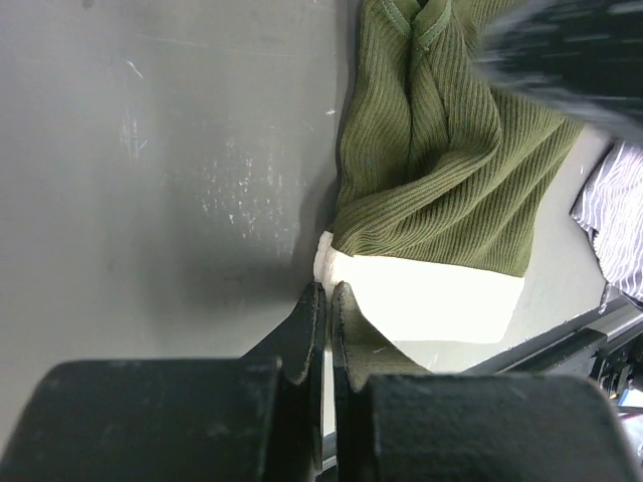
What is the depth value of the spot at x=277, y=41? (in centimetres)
I'd estimate 11.5 centimetres.
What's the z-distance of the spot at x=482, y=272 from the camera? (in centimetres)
Somewhere near 19.2 centimetres.
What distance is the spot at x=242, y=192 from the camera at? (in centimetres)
Maybe 12.3 centimetres.
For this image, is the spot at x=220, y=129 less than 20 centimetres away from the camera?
yes
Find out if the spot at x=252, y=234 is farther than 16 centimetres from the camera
no
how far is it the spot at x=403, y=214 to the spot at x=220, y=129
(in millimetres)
Somewhere around 69 millimetres.
